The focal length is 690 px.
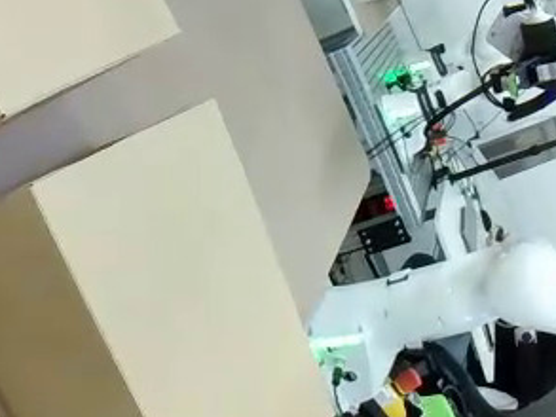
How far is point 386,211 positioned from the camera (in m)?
2.267

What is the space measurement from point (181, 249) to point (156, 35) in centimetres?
13.1

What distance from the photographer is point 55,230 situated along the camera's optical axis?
29.0cm

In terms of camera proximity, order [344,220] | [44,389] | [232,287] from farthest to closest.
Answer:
[344,220] > [232,287] > [44,389]

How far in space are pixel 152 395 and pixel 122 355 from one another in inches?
1.14

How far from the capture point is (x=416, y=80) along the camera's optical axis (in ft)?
7.945

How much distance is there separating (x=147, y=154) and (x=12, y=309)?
0.370 ft

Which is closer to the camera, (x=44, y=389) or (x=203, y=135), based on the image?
(x=44, y=389)

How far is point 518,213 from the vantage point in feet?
12.220

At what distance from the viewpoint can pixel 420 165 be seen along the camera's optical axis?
2.241m

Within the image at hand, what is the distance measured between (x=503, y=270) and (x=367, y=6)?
3.899 ft

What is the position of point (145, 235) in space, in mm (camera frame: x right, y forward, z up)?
(-68, 349, -14)

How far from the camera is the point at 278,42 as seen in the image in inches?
35.31

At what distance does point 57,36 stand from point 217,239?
0.508 feet

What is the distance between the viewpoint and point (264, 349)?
42.8 cm

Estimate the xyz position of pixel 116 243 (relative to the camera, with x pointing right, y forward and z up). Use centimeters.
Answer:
(-7.8, 32.6, -1.7)

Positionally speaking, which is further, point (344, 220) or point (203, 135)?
point (344, 220)

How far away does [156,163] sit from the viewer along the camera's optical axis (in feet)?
1.225

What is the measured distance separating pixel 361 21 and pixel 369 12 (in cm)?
9.8

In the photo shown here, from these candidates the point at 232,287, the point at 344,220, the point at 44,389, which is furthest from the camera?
the point at 344,220

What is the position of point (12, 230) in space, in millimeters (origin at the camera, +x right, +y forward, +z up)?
(-119, 292, -9)

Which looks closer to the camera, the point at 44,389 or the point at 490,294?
the point at 44,389

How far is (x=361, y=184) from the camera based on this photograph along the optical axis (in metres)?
1.059
